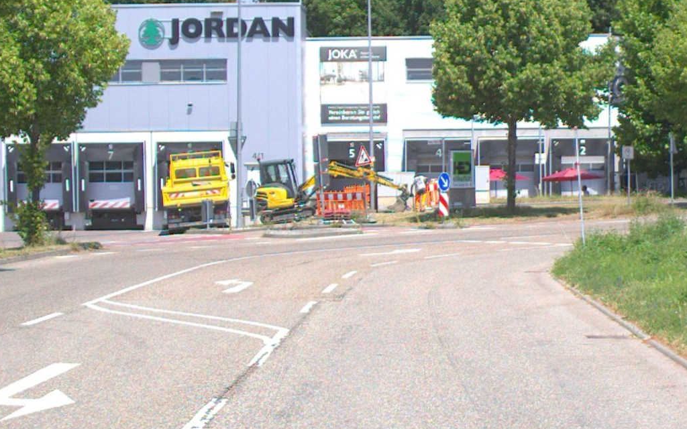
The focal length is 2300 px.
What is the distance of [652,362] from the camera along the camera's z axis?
20497 millimetres

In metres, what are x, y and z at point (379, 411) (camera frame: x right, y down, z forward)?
(0.25, 1.35, 15.90)

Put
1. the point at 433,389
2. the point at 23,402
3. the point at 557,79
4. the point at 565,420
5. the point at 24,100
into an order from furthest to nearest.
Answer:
the point at 557,79 > the point at 24,100 > the point at 433,389 > the point at 23,402 > the point at 565,420

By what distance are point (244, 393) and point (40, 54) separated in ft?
121

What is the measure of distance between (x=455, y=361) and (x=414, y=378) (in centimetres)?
171

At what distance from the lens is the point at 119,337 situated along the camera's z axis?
2370 cm

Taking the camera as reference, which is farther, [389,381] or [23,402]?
[389,381]

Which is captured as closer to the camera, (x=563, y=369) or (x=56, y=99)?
(x=563, y=369)

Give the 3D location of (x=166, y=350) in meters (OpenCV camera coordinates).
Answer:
(-1.67, 1.27, 21.72)

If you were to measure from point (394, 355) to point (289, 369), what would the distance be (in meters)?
1.92

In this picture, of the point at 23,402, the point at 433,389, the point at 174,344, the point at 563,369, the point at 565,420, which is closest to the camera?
the point at 565,420

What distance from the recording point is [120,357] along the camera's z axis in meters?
20.8

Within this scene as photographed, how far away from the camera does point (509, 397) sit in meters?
17.0

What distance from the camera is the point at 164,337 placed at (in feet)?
78.2

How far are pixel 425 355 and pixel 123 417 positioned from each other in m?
6.28

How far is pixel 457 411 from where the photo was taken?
52.1 ft

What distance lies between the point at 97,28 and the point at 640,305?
2844 centimetres

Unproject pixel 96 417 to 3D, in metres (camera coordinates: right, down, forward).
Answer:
(-1.63, 1.34, 15.26)

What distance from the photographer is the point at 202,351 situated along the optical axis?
21.7m

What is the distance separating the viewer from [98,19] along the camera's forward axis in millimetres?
55410

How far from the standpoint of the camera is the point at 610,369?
777 inches

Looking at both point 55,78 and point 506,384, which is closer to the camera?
point 506,384

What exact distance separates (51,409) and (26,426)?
44.9 inches
